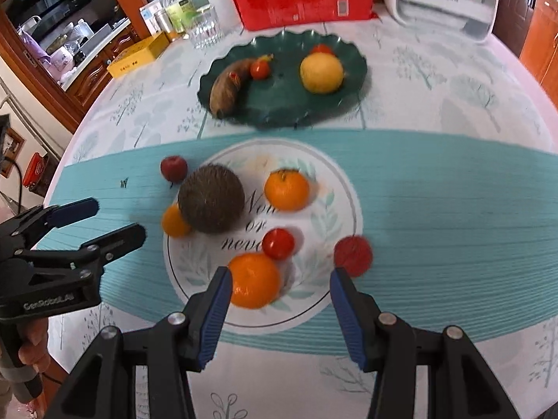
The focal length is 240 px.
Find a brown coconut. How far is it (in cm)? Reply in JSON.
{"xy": [211, 199], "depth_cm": 19.0}
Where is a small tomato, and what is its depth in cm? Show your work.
Position in the image: (278, 242)
Opposite edges: (265, 234), (292, 253)
Span in the image = sqrt((292 - 265)**2 + (253 - 234)**2) = 33 px
Actual span ~ 2.8 cm
Depth = focal length * actual span / span in the image = 240 * 2.8 / 33 = 20.4 cm
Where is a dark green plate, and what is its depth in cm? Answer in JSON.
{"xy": [280, 104], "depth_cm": 28.3}
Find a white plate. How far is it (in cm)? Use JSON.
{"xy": [319, 211], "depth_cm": 22.1}
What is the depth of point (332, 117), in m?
0.266
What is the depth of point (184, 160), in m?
0.259
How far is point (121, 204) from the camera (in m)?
0.279
